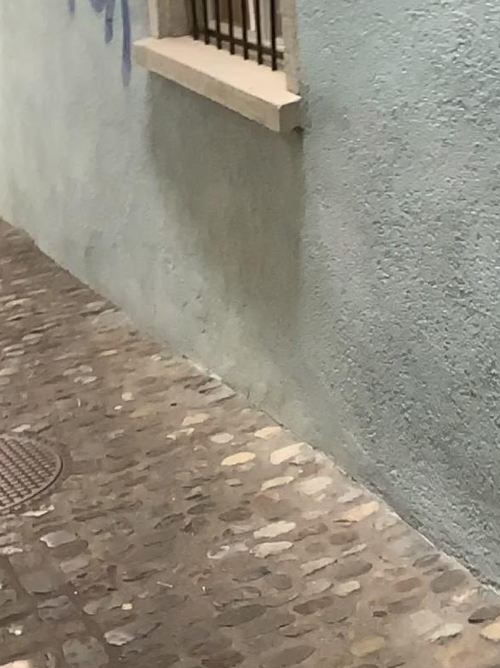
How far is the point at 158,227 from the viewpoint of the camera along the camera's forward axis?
495 cm

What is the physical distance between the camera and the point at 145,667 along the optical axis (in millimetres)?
2980

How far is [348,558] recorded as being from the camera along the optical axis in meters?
3.34

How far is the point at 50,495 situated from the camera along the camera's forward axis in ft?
12.8

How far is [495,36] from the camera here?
2.66m

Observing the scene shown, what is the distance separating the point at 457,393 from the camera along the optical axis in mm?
3101

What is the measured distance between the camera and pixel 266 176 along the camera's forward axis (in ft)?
13.3

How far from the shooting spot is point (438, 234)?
3041mm

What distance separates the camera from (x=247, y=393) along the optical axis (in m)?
4.43
